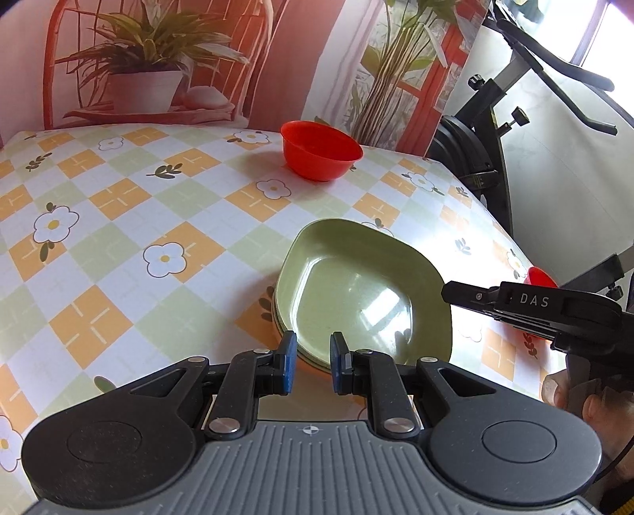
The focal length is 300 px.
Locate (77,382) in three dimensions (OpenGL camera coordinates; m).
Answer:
(-0.165, -0.081, -0.149)

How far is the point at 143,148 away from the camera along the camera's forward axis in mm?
334

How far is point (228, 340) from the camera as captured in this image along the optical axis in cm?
21.3

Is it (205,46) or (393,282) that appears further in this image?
(205,46)

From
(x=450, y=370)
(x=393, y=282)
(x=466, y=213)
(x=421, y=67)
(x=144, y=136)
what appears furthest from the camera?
(x=421, y=67)

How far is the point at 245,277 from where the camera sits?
0.836 ft

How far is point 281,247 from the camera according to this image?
0.953 ft

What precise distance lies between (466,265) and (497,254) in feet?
0.37

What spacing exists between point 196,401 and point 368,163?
0.48 m

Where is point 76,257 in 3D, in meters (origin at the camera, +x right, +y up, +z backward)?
(-0.212, 0.009, -0.207)

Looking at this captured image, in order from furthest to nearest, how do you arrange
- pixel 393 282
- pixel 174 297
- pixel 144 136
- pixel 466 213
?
pixel 466 213 > pixel 144 136 > pixel 393 282 > pixel 174 297

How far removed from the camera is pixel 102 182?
0.27m

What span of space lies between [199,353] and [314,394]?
0.09 m

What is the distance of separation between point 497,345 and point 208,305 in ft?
1.03

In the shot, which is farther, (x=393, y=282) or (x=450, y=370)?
(x=393, y=282)

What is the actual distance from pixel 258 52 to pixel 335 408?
0.56 meters

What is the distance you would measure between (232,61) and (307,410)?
0.55 m

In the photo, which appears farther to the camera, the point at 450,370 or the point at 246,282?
the point at 246,282

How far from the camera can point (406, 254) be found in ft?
0.80

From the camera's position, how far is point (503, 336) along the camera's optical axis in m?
0.30

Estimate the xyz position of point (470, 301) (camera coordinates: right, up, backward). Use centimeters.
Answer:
(11.9, -2.5, -19.9)

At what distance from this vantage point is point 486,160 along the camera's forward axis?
0.69 meters

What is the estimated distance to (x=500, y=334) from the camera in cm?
30.5
